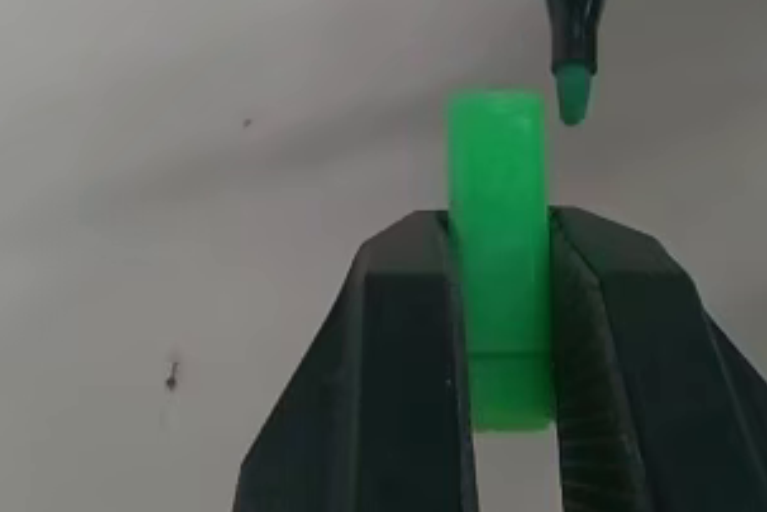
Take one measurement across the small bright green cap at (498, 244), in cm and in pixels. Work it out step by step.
Real size: about 3.3 cm
Edge pixels: (494, 91), (503, 428)
Apparent size = sqrt((503 - 494)^2 + (428 - 91)^2) = 337 px
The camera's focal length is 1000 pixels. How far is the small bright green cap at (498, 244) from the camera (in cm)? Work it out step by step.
Depth = focal length * real size / apparent size = 1000 * 3.3 / 337 = 9.8 cm
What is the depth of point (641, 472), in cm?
6.3
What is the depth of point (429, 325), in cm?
7.3
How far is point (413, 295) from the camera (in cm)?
7.6
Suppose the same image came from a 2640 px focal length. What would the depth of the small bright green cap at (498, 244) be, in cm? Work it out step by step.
Depth = focal length * real size / apparent size = 2640 * 3.3 / 337 = 25.9 cm
